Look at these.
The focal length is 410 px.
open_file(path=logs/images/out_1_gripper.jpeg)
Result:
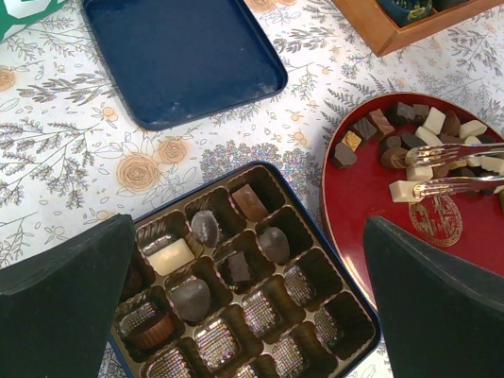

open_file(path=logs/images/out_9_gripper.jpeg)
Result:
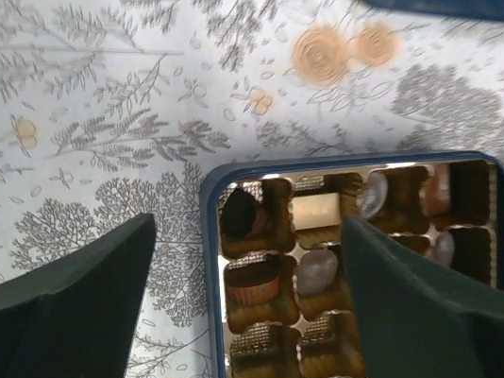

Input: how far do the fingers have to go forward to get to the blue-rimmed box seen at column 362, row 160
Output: The approach depth from the fingertips to the blue-rimmed box seen at column 362, row 160 is about 6.8 cm.
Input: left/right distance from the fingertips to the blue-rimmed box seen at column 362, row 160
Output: Seen from the wrist camera, the blue-rimmed box seen at column 362, row 160 is offset from the fingertips by 6.2 cm right.
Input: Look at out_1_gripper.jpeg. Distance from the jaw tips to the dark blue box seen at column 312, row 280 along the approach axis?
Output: The gripper's remaining advance to be level with the dark blue box seen at column 312, row 280 is 7.7 cm.
